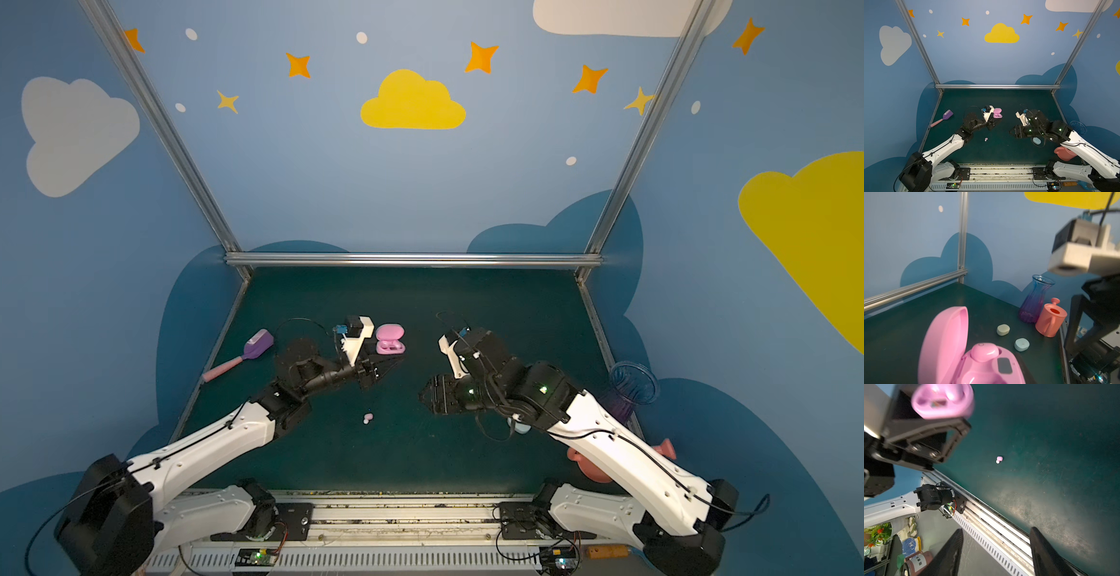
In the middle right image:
Q1. Between the closed pale green case seen at (1003, 329) and the spot at (965, 303), what's closest to the camera? Format: JSON
A1. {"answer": "closed pale green case seen at (1003, 329)"}

Q2. How far is it from the closed pale green case seen at (1003, 329) over to the spot at (1074, 259)? Report lengths in millimetres. Format: JSON
A2. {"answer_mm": 397}

Q3. If I drew a straight line from the spot at (930, 233) to the spot at (939, 260), how long would it be? Report lengths in millimetres. Format: JSON
A3. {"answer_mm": 134}

Q4. From where this photo was taken, how far away is the spot at (930, 233)? Report lengths in millimetres. Format: JSON
A4. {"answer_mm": 540}

Q5. Please report the distance between the lens and the spot at (914, 277). Report lengths in millimetres. Format: JSON
A5. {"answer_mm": 520}

Q6. Distance between the spot at (914, 277) and the spot at (1086, 305) please
Report lengths in millimetres. Format: JSON
A6. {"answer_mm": 638}

